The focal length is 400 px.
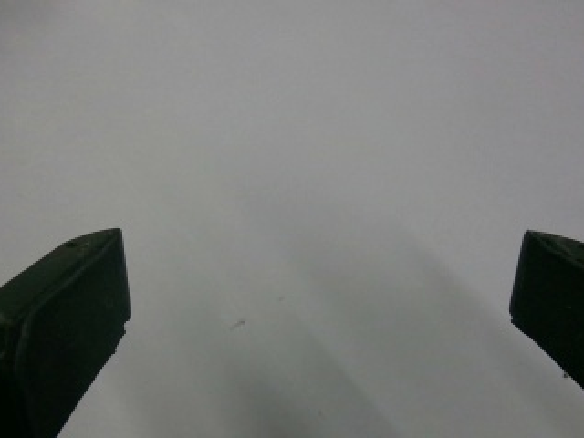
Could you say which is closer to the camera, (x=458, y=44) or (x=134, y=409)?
(x=134, y=409)

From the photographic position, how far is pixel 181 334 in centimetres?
14.8

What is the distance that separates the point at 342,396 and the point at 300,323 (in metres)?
0.03

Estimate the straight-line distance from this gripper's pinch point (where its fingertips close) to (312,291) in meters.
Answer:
0.05

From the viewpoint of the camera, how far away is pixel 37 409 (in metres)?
0.06

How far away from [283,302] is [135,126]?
0.390 feet

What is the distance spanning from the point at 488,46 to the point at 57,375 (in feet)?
0.93

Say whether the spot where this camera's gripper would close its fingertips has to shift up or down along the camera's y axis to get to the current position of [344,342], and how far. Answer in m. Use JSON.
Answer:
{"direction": "down", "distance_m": 0.040}

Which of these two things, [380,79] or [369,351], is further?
[380,79]

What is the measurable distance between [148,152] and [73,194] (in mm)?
39

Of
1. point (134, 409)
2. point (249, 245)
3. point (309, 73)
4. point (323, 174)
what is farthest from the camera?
point (309, 73)

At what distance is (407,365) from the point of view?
0.15 meters

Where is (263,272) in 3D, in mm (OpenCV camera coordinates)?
(-12, 22, 163)

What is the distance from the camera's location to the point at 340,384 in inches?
5.62

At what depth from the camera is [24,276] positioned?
6.5 cm

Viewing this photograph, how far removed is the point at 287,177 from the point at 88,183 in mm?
92

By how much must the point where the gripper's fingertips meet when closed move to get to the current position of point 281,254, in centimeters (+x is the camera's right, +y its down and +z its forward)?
(-1.1, 0.9, 5.6)

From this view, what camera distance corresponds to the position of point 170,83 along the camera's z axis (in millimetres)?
218

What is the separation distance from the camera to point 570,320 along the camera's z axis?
76 millimetres

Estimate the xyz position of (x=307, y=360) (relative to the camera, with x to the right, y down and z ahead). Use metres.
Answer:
(0.006, 0.052, 0.146)

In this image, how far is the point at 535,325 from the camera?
0.08 meters

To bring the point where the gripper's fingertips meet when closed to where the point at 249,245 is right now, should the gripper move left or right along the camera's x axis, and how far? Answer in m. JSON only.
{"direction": "left", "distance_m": 0.025}

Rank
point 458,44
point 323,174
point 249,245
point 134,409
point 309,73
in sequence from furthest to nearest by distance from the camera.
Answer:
point 458,44, point 309,73, point 323,174, point 249,245, point 134,409

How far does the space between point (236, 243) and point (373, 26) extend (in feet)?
0.58

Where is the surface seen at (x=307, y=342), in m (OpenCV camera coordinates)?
(0.006, 0.046, 0.150)

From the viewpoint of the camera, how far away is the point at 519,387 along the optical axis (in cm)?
14.6

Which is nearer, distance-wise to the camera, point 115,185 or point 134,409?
point 134,409
